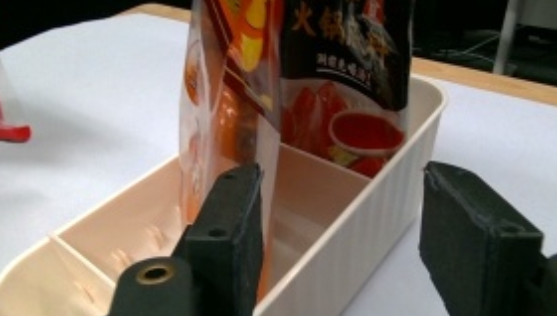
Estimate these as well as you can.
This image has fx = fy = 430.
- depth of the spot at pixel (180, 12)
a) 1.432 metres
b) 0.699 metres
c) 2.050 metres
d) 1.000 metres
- b)
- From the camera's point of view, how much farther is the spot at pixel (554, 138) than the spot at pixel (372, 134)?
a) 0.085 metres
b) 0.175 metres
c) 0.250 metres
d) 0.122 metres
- d)
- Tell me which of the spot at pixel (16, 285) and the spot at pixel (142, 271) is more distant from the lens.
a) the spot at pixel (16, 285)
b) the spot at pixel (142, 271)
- a)
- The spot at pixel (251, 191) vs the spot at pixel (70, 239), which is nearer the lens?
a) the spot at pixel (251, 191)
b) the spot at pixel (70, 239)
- a)
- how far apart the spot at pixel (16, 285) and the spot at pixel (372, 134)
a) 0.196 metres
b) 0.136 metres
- a)
